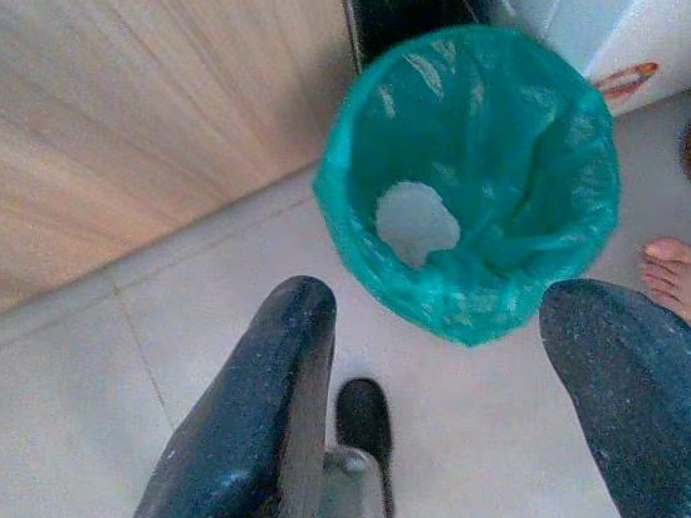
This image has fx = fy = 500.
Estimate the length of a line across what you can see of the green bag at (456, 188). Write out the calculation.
Real span ≈ 27.9 cm
Edge pixels: (361, 284), (575, 70)
Span in the image = √((575 - 361)² + (284 - 70)²) = 303 px
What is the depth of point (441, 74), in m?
0.48
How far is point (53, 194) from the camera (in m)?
0.49
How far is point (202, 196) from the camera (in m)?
0.64
